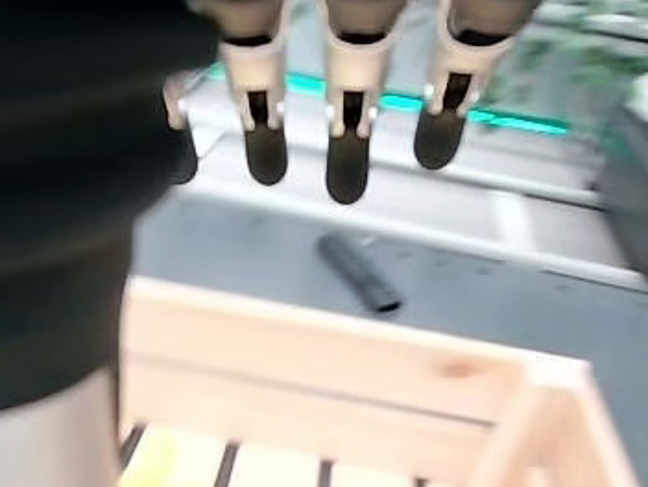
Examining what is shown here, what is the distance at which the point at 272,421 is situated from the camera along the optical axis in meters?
0.347

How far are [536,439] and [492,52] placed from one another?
27.8cm

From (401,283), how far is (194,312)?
1.098 ft

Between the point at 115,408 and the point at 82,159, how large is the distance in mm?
44

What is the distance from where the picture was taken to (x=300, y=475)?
34.8 centimetres

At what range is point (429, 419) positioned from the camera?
34.8cm

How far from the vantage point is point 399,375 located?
1.099ft

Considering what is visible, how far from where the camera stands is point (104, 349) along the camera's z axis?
0.077 meters

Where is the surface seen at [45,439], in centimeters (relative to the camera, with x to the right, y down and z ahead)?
(-3.9, 2.7, 7.5)

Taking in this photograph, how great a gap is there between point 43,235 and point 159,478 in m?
0.302

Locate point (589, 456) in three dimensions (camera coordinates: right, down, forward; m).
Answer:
(0.137, 0.110, 0.299)

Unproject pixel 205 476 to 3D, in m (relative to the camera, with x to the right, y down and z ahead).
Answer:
(-0.071, 0.141, 0.331)

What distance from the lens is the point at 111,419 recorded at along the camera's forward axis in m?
0.084

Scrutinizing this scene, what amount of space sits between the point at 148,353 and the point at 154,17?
0.296 meters

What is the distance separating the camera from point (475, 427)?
1.151 ft

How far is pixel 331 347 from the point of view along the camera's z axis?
0.326m

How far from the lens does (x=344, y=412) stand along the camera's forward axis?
346mm
